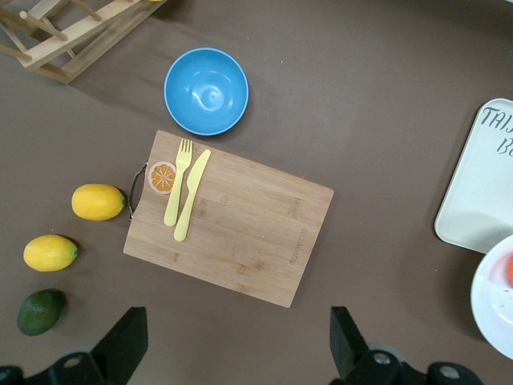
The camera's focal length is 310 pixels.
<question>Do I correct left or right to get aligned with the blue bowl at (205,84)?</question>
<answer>Left</answer>
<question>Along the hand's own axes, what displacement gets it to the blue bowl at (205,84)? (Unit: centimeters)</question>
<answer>8.1cm left, 21.8cm up and 38.1cm forward</answer>
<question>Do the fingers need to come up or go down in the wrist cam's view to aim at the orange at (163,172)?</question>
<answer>Up</answer>
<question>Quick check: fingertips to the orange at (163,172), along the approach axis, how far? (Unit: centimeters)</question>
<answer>Approximately 39.0cm</answer>
